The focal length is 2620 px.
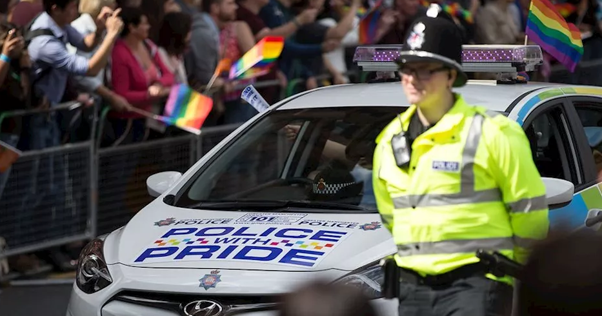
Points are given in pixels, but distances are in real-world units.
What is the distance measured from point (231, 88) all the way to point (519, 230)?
11.7 meters

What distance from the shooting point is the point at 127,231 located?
491 inches

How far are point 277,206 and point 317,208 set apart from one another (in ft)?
0.90

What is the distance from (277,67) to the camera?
22.4 m

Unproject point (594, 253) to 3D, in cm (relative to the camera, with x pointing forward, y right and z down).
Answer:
(471, 53, 17)

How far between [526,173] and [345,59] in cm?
1510

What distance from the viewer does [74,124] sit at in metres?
18.8

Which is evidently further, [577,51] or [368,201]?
[577,51]

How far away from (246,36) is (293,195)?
8425 millimetres

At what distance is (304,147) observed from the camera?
13.8 meters

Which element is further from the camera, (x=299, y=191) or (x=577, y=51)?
(x=577, y=51)

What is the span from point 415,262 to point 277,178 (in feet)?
15.0

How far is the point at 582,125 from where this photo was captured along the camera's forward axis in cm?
1357

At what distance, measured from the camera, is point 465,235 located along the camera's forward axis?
920 cm

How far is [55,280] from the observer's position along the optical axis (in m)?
18.7

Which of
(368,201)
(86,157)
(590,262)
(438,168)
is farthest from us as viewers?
(86,157)

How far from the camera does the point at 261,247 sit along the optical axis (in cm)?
1139

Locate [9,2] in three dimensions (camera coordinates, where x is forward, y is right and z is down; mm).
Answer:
(19831, -2207, -1179)

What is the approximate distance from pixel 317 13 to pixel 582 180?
10812 millimetres

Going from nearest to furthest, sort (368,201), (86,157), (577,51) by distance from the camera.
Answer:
(368,201), (577,51), (86,157)

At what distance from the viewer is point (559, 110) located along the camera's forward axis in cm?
1337

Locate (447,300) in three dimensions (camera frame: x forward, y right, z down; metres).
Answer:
(9.19, 0.51, 0.50)

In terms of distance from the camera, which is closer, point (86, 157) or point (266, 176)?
point (266, 176)
